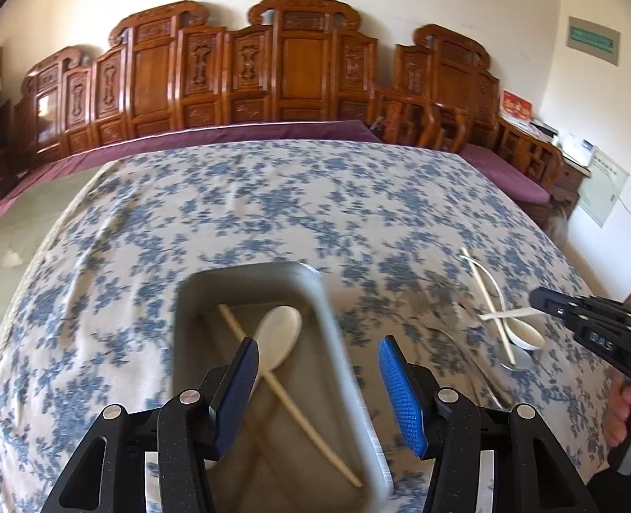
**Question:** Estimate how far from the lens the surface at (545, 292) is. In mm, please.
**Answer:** About 184 mm.

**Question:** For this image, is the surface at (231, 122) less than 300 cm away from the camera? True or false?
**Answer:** True.

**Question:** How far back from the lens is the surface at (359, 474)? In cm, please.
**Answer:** About 15.7 cm.

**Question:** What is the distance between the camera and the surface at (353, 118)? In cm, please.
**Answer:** About 121.6 cm.

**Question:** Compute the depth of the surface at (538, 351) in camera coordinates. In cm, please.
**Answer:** About 24.2 cm.

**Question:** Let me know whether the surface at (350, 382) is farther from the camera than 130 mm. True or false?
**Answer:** True.

